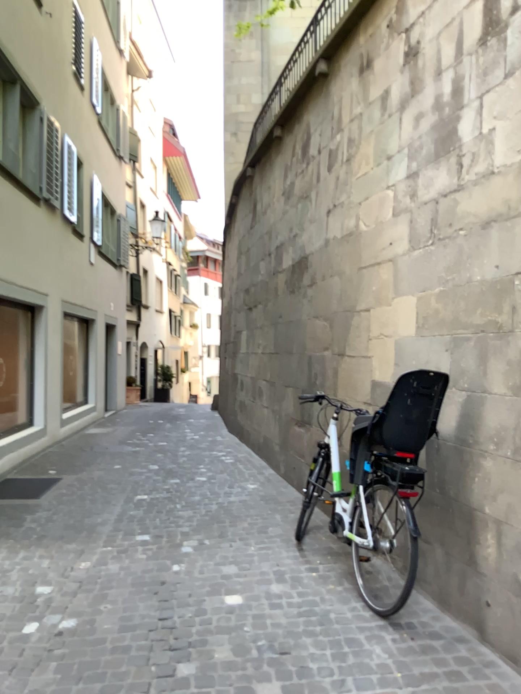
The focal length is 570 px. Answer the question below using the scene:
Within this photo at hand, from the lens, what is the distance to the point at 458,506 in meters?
3.00

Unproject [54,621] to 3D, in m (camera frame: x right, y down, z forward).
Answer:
(-1.12, 1.50, 3.09)

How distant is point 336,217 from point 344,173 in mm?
361

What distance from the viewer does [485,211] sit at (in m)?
2.91

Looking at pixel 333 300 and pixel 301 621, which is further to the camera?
pixel 333 300

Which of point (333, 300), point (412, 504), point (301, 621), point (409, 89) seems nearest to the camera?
point (301, 621)

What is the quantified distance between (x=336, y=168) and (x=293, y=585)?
340cm

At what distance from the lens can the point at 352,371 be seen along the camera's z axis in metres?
4.40

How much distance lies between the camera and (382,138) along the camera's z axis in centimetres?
409

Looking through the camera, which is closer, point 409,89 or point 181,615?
point 181,615

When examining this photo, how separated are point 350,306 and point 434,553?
199 centimetres

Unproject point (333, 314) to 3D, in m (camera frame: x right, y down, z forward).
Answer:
(0.61, -0.26, 4.84)

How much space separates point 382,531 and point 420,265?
1.60 meters

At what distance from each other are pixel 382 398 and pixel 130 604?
200cm

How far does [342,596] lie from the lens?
3.27m

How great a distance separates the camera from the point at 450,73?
3254 millimetres

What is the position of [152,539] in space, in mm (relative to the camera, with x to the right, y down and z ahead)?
(-821, 1458, 4270)

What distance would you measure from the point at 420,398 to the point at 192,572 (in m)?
1.86

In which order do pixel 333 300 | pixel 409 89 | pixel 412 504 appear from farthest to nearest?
pixel 333 300, pixel 409 89, pixel 412 504

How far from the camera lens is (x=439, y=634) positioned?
9.28ft

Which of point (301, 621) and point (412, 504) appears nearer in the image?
point (301, 621)

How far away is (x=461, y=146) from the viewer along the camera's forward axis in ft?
10.3

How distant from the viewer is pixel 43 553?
4035 millimetres
